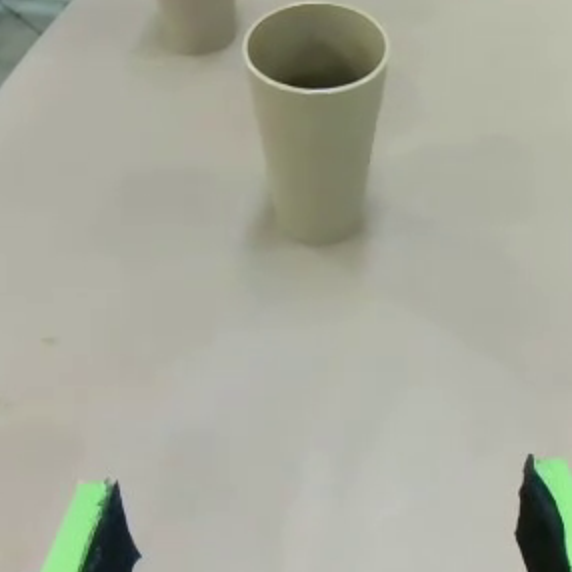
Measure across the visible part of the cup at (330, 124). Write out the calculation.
Real size ≈ 7.0 cm
Edges: (259, 124), (375, 124)
Size in pixels = 375 − 259 = 116 px
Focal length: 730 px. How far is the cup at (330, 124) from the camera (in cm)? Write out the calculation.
Distance = focal length × real size ÷ size in pixels = 730 × 7.0 ÷ 116 = 44.1 cm
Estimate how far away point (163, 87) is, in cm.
64.0
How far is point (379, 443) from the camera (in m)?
0.44
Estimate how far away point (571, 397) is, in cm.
44.6
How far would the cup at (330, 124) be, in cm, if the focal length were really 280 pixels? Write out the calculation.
Distance = focal length × real size ÷ size in pixels = 280 × 7.0 ÷ 116 = 16.9 cm
